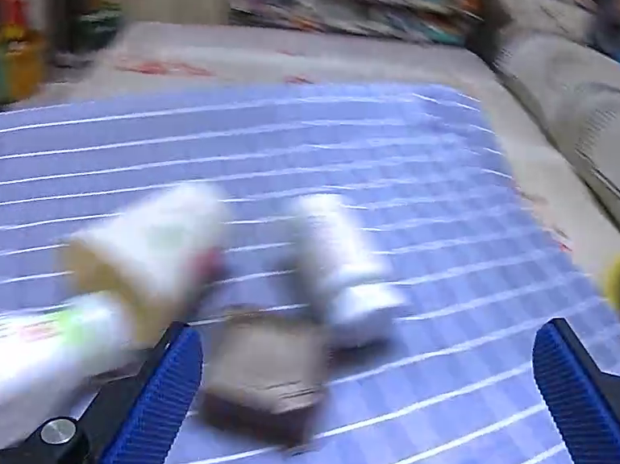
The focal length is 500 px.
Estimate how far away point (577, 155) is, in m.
1.551
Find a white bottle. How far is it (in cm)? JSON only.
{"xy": [346, 276], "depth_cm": 26.3}
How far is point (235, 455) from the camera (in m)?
0.206
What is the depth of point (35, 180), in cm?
33.2
